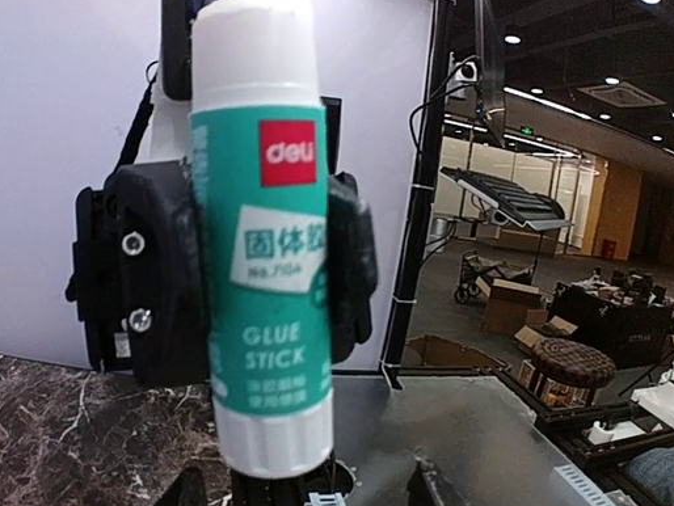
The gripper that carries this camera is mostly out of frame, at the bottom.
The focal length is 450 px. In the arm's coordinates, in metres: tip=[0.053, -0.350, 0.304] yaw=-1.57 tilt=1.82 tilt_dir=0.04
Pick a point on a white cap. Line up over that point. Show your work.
White cap: pixel (253, 49)
Going straight down, the gripper lands at: (310, 485)
Offset right in the picture ≈ -0.020 m
Offset up in the picture ≈ -0.013 m, after correcting for the viewing angle (in raw pixels, the point is above the landing spot)
Picture right, in the arm's axes = (cos(yaw), sin(yaw)) = (cos(-1.57), sin(-1.57)) = (0.001, -1.000)
Picture up, in the arm's axes = (-sin(yaw), cos(yaw)) = (1.000, 0.001)
Move = offset right × picture right + offset up × picture up = -0.020 × (0.001, -1.000) + (-0.013) × (1.000, 0.001) = (-0.013, 0.020) m
Target = tip + move = (0.053, -0.350) + (-0.013, 0.020) = (0.040, -0.330) m
Length of the move = √((-0.013)² + 0.020²) = 0.024 m
Lined up already (within 0.02 m)? 0.024 ≥ 0.02, so no
